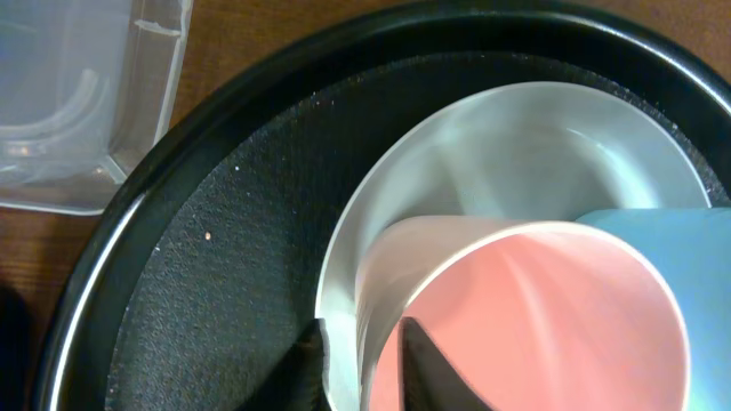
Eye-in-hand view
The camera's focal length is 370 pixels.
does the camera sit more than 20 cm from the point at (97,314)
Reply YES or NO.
NO
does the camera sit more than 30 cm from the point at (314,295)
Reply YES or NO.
NO
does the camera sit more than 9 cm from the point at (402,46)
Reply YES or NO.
YES
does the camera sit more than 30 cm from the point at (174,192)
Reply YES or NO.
NO
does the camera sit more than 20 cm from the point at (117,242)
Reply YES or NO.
NO
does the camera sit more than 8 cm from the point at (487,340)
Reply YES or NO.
YES
